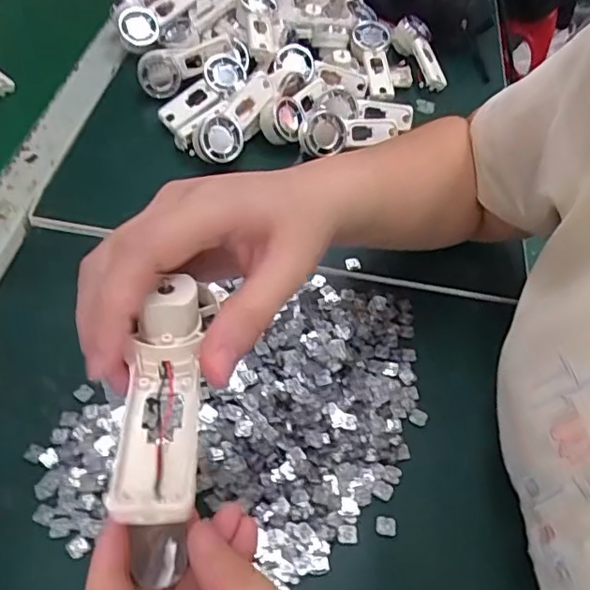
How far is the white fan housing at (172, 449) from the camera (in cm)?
19.0
